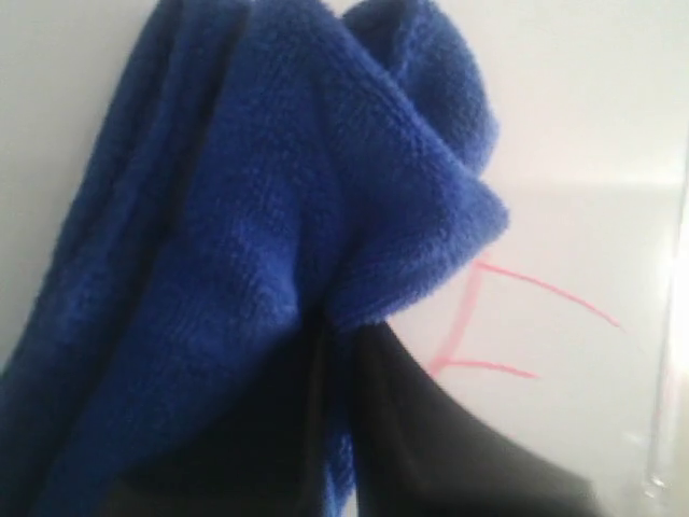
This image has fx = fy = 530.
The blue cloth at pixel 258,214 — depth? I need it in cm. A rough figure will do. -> 10 centimetres
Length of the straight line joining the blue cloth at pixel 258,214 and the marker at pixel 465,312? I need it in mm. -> 94 millimetres
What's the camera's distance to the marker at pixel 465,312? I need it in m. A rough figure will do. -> 0.17 metres
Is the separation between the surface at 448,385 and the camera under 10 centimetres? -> no
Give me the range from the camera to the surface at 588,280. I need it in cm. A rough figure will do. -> 21 centimetres
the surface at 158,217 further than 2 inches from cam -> yes
